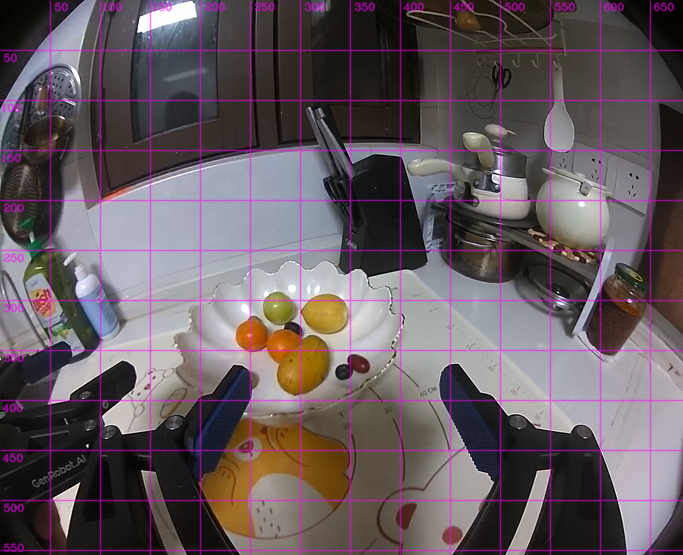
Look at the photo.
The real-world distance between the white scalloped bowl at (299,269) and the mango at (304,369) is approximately twenty centimetres.
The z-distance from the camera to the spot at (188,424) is seven centimetres.
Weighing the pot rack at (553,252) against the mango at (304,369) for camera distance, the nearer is the mango.
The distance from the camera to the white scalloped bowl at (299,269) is forty-three centimetres.
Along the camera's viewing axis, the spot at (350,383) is twenty-nine centimetres out.
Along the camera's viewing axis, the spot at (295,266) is forty-three centimetres out.
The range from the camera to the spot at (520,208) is forty-one centimetres.
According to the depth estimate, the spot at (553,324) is thirty-seven centimetres from the camera.
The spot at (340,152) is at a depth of thirty-six centimetres.
